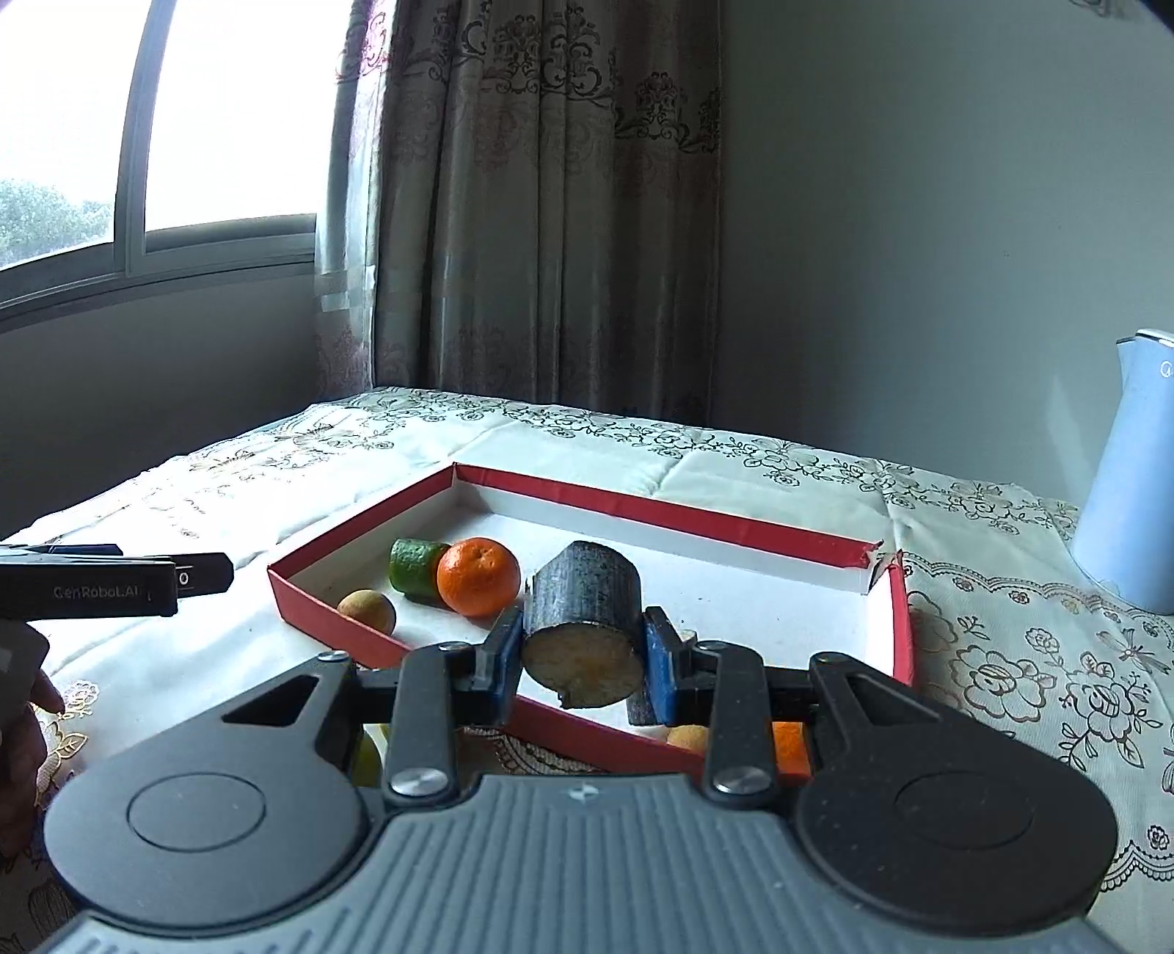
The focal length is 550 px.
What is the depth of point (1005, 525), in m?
0.413
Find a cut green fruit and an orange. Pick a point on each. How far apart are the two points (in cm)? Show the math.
Cut green fruit: at (413, 561), depth: about 28.6 cm
Orange: at (478, 574), depth: about 27.2 cm
Difference in the image plane: about 3.9 cm
Depth difference = 28.6 - 27.2 = 1.4 cm
Total distance = sqrt(difference in the image plane^2 + depth difference^2) = sqrt(3.9^2 + 1.4^2) = 4.1 cm
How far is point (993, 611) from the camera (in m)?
0.289
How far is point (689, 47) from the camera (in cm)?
97.0
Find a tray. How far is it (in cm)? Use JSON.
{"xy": [792, 594], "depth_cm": 31.0}
